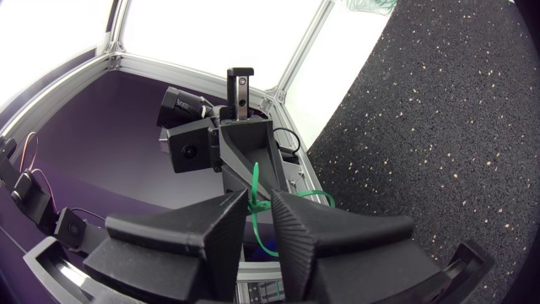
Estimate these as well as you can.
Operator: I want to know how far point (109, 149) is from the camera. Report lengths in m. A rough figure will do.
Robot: Roughly 1.38 meters
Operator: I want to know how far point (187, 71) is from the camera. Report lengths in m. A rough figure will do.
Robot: Roughly 0.66 meters
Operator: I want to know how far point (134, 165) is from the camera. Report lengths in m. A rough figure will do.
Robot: Roughly 1.44 meters
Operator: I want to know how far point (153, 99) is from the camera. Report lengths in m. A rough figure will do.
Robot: Roughly 2.27 meters
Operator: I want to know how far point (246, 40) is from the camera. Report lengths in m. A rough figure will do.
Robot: Roughly 0.66 meters
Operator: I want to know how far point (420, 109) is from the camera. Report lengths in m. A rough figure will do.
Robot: Roughly 0.23 meters
